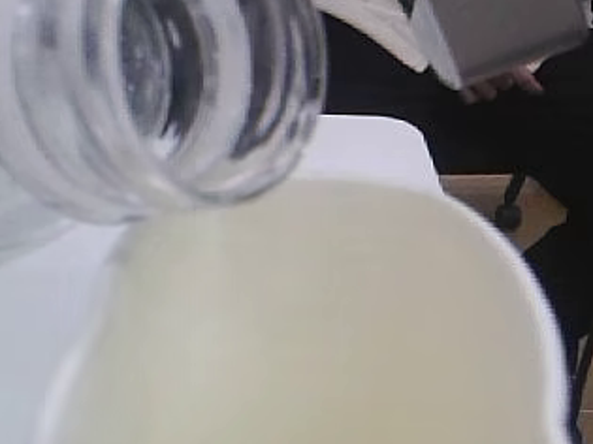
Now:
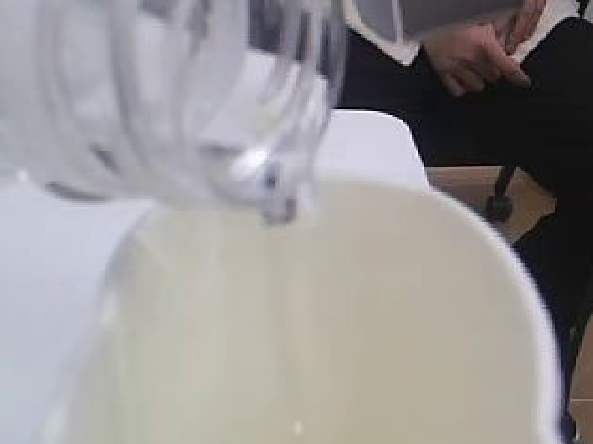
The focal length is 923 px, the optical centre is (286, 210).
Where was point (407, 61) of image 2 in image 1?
[420, 68]
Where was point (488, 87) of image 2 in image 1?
[501, 95]
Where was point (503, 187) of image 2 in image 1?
[513, 196]
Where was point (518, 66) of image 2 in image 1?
[532, 75]
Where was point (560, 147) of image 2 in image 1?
[572, 158]
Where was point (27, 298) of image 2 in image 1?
[39, 298]
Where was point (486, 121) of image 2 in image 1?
[499, 130]
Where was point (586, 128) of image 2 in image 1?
out of view
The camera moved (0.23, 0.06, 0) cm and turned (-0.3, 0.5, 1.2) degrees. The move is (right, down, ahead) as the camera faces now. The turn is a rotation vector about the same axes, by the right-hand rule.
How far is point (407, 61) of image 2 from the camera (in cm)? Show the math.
Same point in image 1: (420, 68)
Lens distortion: small
Without the rotation = (420, 68) rotated by (0.3, -0.5, -1.2) degrees = (409, 61)
Shift in x = 409 - 407 = 2 px, too small to triangulate
Estimated depth: about 123.0 cm
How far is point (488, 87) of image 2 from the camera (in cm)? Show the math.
Same point in image 1: (501, 95)
Lens distortion: small
Without the rotation = (501, 95) rotated by (0.3, -0.5, -1.2) degrees = (490, 86)
Shift in x = 490 - 488 = 2 px, too small to triangulate
Estimated depth: about 120.8 cm
